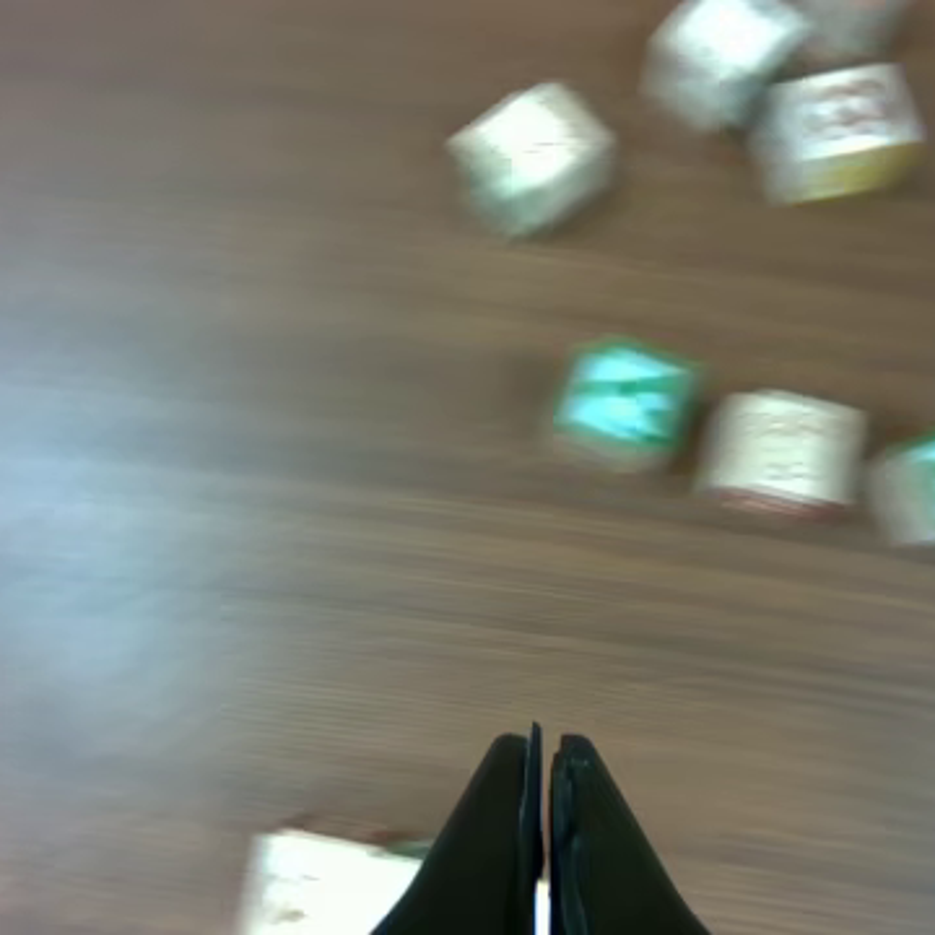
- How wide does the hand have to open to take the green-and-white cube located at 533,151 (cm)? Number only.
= 4.4
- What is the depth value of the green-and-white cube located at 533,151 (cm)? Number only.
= 27.8
